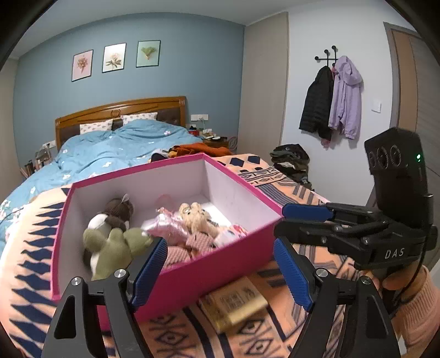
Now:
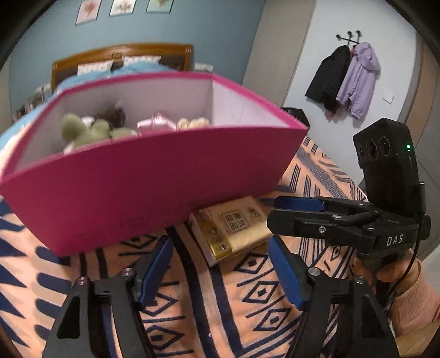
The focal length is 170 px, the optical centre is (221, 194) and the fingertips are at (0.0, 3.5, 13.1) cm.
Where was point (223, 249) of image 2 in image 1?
[225, 324]
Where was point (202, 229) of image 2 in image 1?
[208, 311]
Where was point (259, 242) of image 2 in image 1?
[253, 313]
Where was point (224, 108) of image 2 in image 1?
[219, 188]
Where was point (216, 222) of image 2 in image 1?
[218, 304]
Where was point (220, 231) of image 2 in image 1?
[222, 311]
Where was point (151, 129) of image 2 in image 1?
[157, 230]
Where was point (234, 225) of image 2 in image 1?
[233, 305]
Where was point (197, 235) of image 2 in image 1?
[206, 313]
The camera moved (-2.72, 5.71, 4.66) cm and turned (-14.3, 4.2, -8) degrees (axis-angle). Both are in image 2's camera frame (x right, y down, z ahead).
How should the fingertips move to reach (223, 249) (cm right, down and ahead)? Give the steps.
In image 1: (225, 324)
Lens distortion: too large to triangulate
Estimated depth ≈ 13.5 cm
Right of the camera ≈ 0.2 cm
Down from the camera ≈ 4.6 cm
From the fingertips = (right, down, depth) − fingertips = (0.2, 4.6, 13.5) − (0.0, 3.5, 13.1) = (0.2, 1.1, 0.4) cm
Would the fingertips close on that exact spot? maybe
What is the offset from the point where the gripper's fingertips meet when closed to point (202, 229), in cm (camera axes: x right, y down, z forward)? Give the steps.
In image 1: (208, 311)
Lens distortion: too large to triangulate
Estimated depth ≈ 14.3 cm
Right of the camera = (x − centre x) × depth / focal length = (202 − 221) × 14.3 / 170 = -1.6 cm
Down from the camera = (y − centre y) × depth / focal length = (229 − 194) × 14.3 / 170 = 2.9 cm
From the fingertips = (right, down, depth) − fingertips = (-1.6, 2.9, 14.3) − (0.0, 3.5, 13.1) = (-1.6, -0.6, 1.2) cm
Would the fingertips close on that exact spot? maybe
